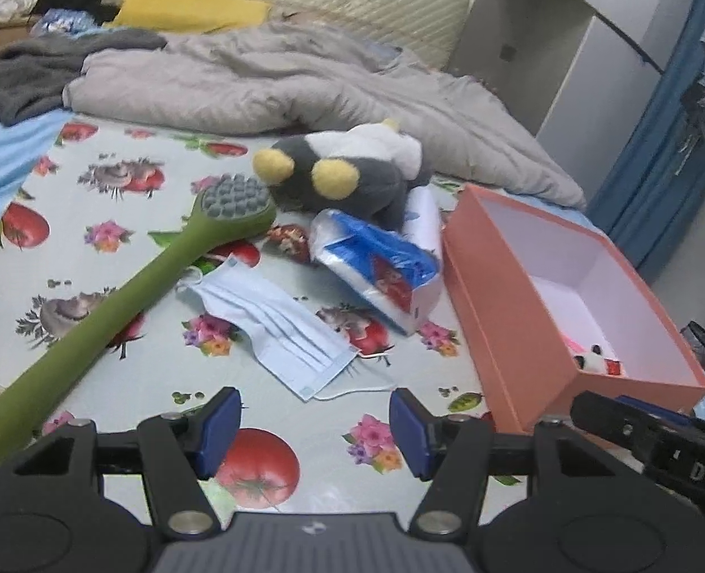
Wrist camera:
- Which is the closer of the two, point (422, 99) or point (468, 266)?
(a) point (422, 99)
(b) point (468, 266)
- b
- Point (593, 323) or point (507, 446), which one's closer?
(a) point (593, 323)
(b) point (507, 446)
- b
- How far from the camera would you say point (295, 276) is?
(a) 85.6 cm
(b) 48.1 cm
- b
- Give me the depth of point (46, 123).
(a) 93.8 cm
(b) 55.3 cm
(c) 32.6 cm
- b
